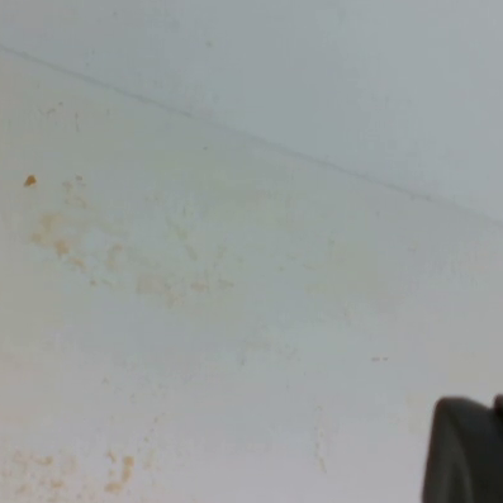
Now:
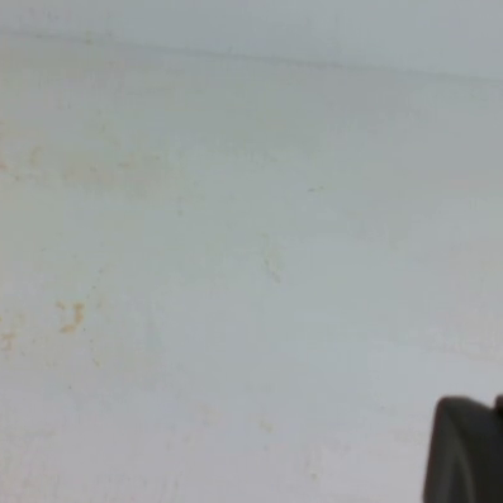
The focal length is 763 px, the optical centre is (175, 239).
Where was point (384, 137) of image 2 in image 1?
[461, 306]
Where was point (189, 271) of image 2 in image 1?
[240, 439]
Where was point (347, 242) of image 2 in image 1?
[400, 436]
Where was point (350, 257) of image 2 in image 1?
[399, 456]
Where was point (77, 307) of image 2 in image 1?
[127, 462]
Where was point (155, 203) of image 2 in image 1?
[221, 344]
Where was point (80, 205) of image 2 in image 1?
[148, 332]
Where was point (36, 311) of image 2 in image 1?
[87, 458]
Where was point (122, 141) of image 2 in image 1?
[201, 255]
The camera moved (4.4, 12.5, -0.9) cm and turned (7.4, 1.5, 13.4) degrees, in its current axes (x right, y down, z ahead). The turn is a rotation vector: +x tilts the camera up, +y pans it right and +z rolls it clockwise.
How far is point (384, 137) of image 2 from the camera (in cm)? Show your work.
Same point in image 1: (461, 306)
Lens distortion: small
Without the rotation = (461, 306) rotated by (-7.4, -1.5, -13.4) degrees = (462, 338)
Disparity in y = 338 - 137 = 201 px
Pixels from centre = 338 - 239 = 99 px
Depth = (focal length * move down - pixels from centre * move ahead) / disparity = (763 * 12.5 - 99 * (-0.9)) / 201 = (9537.5 - (-89.1)) / 201 = 9626.6 / 201 = 47.9 cm
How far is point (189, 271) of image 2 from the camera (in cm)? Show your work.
Same point in image 1: (240, 439)
Lens distortion: small
Without the rotation = (240, 439) rotated by (-7.4, -1.5, -13.4) degrees = (280, 528)
Disparity in y = 528 - 271 = 257 px
Pixels from centre = 528 - 239 = 289 px
Depth = (focal length * move down - pixels from centre * move ahead) / disparity = (763 * 12.5 - 289 * (-0.9)) / 257 = (9537.5 - (-260.1)) / 257 = 9797.6 / 257 = 38.1 cm
